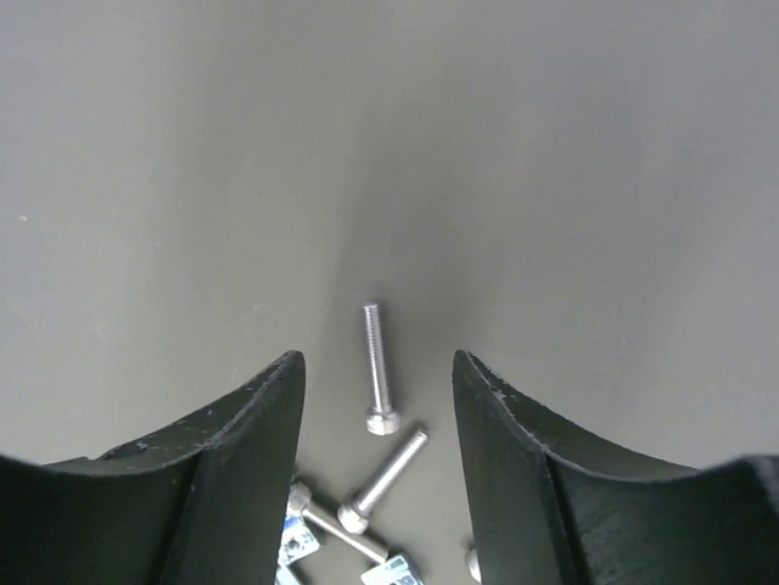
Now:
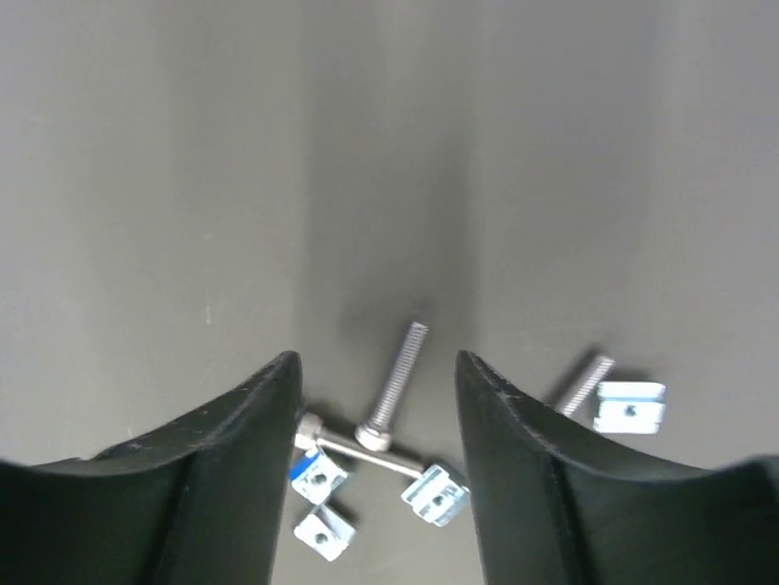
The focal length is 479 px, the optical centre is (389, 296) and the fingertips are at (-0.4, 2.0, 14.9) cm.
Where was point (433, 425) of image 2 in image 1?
[406, 517]
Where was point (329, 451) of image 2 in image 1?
[309, 522]
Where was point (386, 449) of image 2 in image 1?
[361, 532]
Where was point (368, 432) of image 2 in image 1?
[350, 513]
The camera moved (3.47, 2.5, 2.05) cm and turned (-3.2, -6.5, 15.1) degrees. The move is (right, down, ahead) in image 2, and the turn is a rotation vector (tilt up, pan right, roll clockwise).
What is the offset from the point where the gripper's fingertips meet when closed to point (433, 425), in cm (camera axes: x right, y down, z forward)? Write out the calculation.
Same point in image 1: (406, 517)
Lens distortion: small
Corrected for the turn = (406, 517) rotated by (3.2, 6.5, -15.1) degrees = (513, 470)
Parallax in x = 513 - 433 = 80 px
Pixels from centre = 513 - 389 = 124 px
Depth = (focal length * move right - pixels from centre * move ahead) / parallax = (479 * 3.47 - 124 * 2.05) / 80 = (1662.13 - 254.2) / 80 = 1407.93 / 80 = 17.6 cm
Right of the camera = (x - centre x) * depth / focal length = (433 - 389) * 17.6 / 479 = 1.6 cm
Down from the camera = (y - centre y) * depth / focal length = (425 - 296) * 17.6 / 479 = 4.7 cm
Offset = (right, down, depth) - fingertips = (1.6, 4.7, 17.6) - (-0.4, 2.0, 14.9) = (2.0, 2.7, 2.7) cm
Would closing now pinch that exact spot? no
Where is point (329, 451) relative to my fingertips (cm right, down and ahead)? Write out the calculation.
Same point in image 1: (309, 522)
Lens distortion: small
Corrected for the turn = (309, 522) rotated by (3.2, 6.5, -15.1) degrees = (421, 495)
Parallax in x = 421 - 329 = 92 px
Pixels from centre = 421 - 389 = 32 px
Depth = (focal length * move right - pixels from centre * move ahead) / parallax = (479 * 3.47 - 32 * 2.05) / 92 = (1662.13 - 65.6) / 92 = 1596.53 / 92 = 17.4 cm
Right of the camera = (x - centre x) * depth / focal length = (329 - 389) * 17.4 / 479 = -2.2 cm
Down from the camera = (y - centre y) * depth / focal length = (451 - 296) * 17.4 / 479 = 5.6 cm
Offset = (right, down, depth) - fingertips = (-2.2, 5.6, 17.4) - (-0.4, 2.0, 14.9) = (-1.8, 3.6, 2.5) cm
Would closing now pinch that exact spot? no
